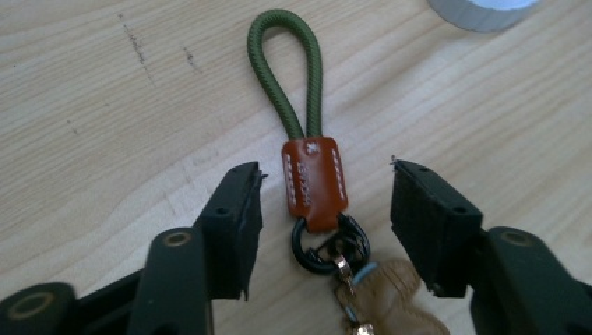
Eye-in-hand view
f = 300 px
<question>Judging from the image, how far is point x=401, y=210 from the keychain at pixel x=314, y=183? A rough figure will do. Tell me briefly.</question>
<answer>The 3D distance between point x=401, y=210 and the keychain at pixel x=314, y=183 comes to 4 cm.</answer>
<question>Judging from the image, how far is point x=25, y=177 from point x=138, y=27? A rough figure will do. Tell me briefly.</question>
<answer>The 3D distance between point x=25, y=177 and point x=138, y=27 comes to 9 cm.</answer>
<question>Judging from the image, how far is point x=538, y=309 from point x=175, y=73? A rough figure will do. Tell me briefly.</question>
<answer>The 3D distance between point x=538, y=309 and point x=175, y=73 comes to 15 cm.</answer>
